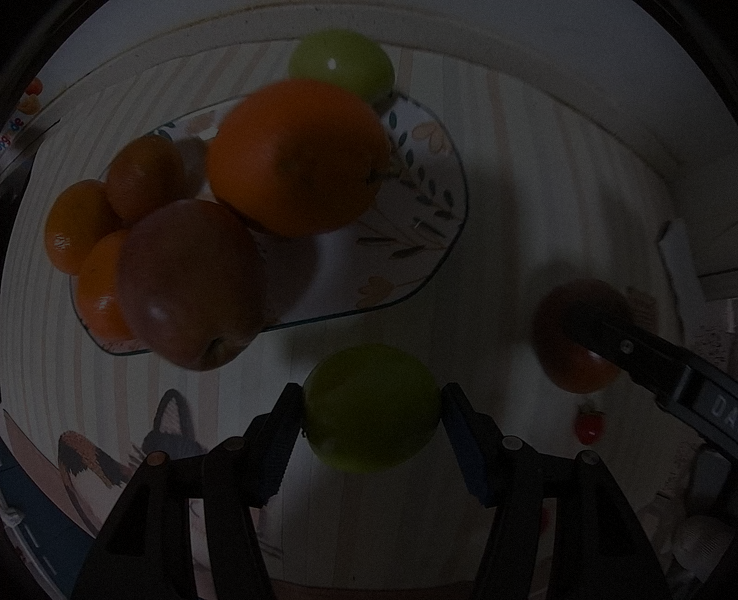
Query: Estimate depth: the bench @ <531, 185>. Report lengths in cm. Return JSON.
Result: {"estimate_cm": 18}
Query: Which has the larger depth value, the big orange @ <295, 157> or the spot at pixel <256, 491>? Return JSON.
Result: {"estimate": "big orange @ <295, 157>"}
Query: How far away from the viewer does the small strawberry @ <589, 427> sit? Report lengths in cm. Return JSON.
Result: {"estimate_cm": 15}
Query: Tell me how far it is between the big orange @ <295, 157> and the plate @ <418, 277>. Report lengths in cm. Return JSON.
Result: {"estimate_cm": 8}
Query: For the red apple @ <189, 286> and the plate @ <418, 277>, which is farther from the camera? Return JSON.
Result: {"estimate": "plate"}
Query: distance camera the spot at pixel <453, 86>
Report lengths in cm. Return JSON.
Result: {"estimate_cm": 18}
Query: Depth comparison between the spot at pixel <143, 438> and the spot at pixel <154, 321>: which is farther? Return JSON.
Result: {"estimate": "spot at pixel <143, 438>"}
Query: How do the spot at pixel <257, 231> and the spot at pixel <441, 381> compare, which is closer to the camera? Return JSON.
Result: {"estimate": "spot at pixel <257, 231>"}
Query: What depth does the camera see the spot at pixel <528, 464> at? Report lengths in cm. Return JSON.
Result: {"estimate_cm": 6}
